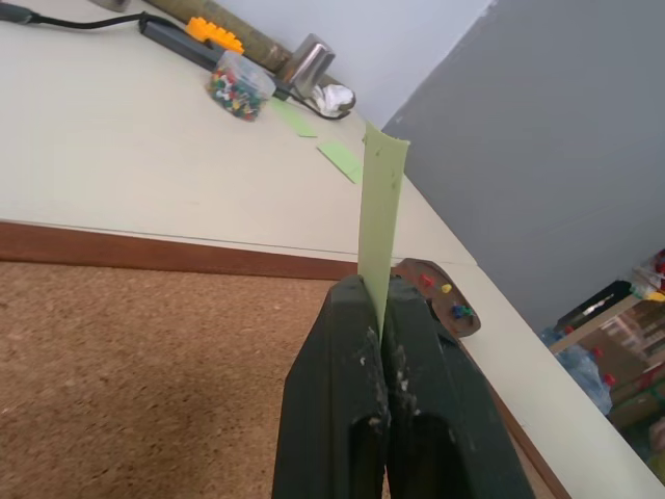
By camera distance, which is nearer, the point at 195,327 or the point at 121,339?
the point at 121,339

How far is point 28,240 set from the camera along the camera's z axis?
15.2cm

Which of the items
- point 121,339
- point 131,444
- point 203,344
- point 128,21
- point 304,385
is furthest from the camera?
point 128,21

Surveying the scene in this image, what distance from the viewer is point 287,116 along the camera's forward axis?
20.82 inches

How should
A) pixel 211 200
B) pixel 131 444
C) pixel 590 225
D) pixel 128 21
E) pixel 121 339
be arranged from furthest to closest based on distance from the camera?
pixel 590 225 → pixel 128 21 → pixel 211 200 → pixel 121 339 → pixel 131 444

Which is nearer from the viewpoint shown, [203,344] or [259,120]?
[203,344]

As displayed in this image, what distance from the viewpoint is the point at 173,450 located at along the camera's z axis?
0.449 feet

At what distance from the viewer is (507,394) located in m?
0.39

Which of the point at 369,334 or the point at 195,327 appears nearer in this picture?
the point at 369,334

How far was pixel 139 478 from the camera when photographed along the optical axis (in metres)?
0.12

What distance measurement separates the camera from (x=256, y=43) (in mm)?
567

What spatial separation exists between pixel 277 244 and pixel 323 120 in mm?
408

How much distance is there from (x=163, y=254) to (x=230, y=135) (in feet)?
0.69

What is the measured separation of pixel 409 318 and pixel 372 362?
11mm

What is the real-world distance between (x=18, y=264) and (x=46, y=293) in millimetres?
15

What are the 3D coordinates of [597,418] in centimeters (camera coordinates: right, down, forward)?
(34.3, 21.1, 52.5)

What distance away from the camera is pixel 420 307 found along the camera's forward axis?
0.07 m

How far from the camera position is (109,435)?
127 millimetres

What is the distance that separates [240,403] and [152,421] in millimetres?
37

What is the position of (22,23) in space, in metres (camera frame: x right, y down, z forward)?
(-0.206, -0.154, 0.270)

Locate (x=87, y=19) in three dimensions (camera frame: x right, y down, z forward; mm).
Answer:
(-204, -197, 338)

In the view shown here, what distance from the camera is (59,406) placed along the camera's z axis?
4.88 inches

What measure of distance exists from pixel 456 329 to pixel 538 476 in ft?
0.44
